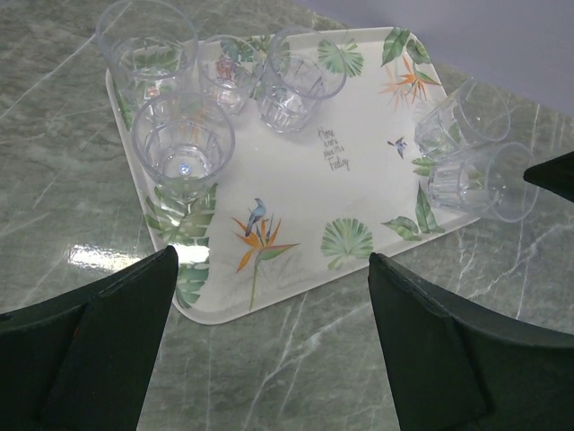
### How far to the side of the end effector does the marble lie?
19 mm to the right.

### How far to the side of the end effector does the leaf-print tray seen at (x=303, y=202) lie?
24 mm to the right.

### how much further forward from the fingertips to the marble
34 mm.

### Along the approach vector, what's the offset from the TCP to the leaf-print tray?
193 mm.

